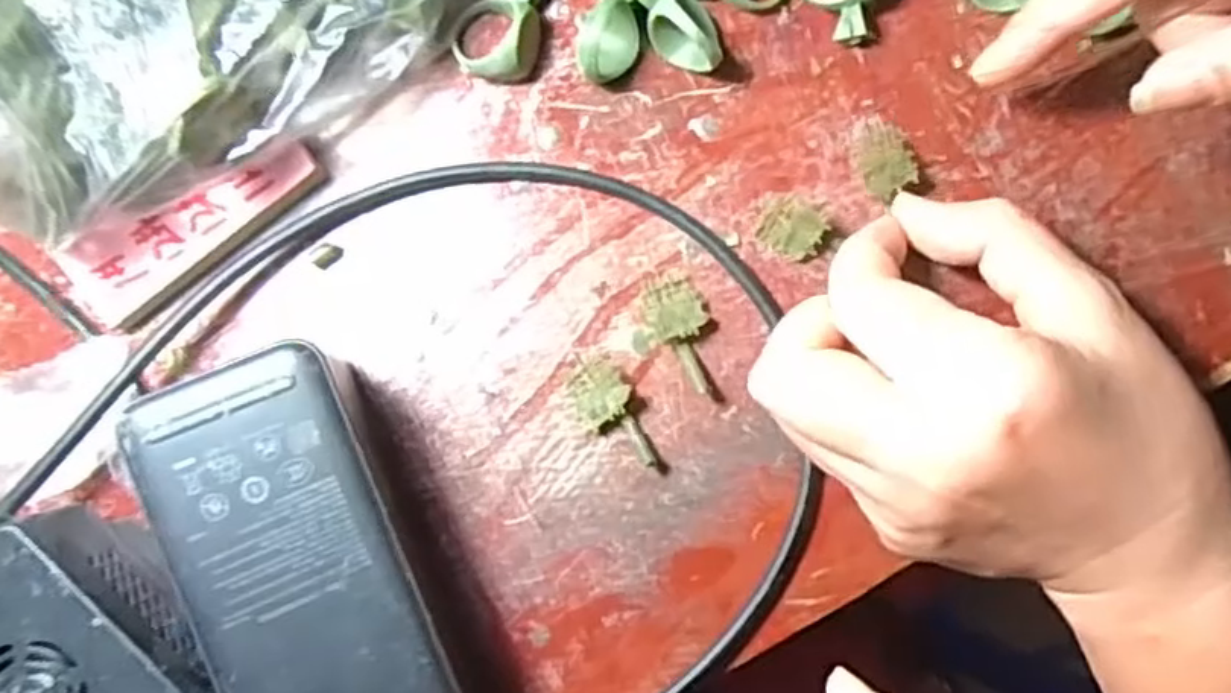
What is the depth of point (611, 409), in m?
0.284
